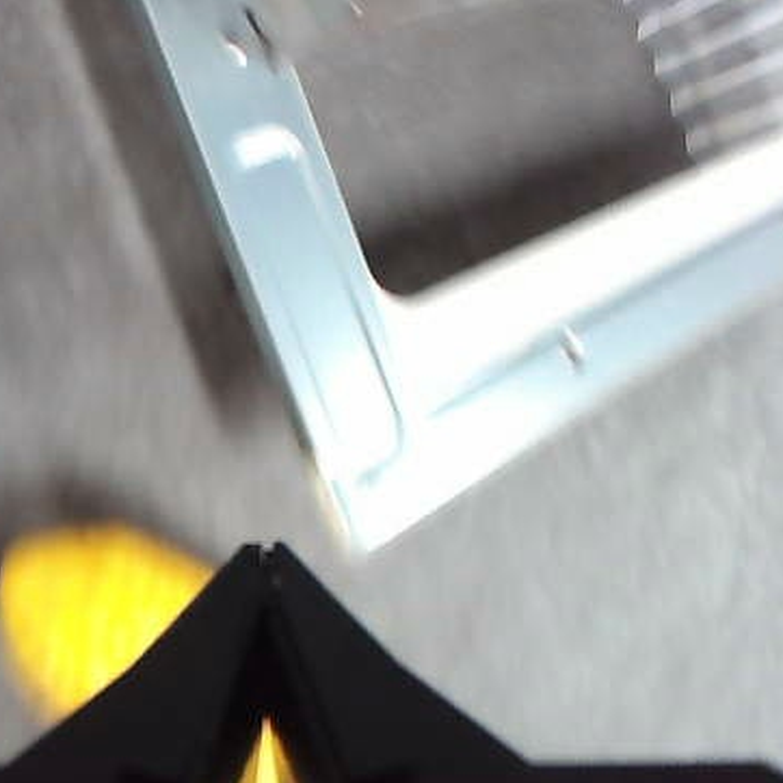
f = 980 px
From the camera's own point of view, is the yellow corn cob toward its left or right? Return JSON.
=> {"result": "left"}
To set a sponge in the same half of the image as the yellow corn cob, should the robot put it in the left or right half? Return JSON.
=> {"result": "left"}
